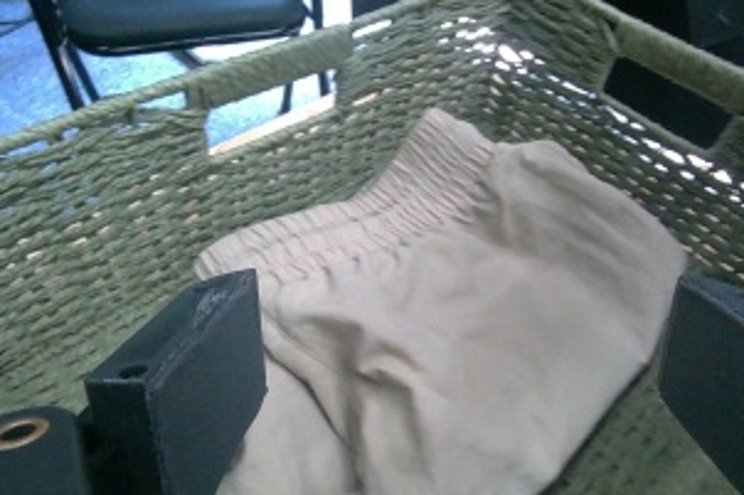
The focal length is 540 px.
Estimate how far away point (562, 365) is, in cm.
27.3
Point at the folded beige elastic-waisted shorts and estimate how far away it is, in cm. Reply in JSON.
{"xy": [447, 323], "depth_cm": 27.0}
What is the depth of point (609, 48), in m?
0.318
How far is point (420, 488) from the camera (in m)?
0.202
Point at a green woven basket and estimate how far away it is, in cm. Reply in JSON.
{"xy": [52, 227], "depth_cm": 22.2}
